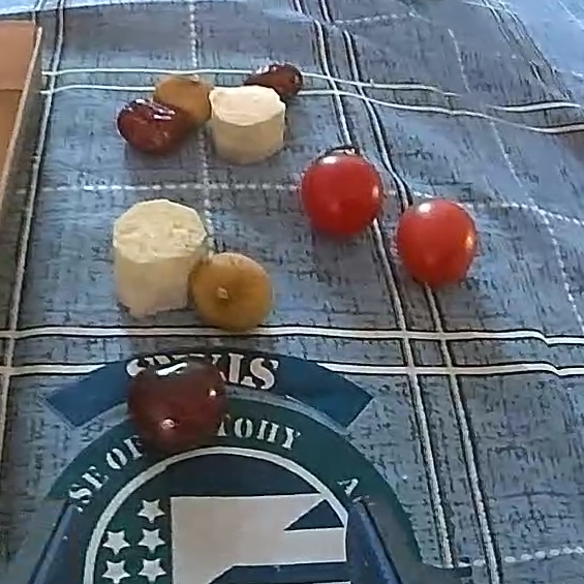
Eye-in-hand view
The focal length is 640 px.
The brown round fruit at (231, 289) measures 1.1in across.
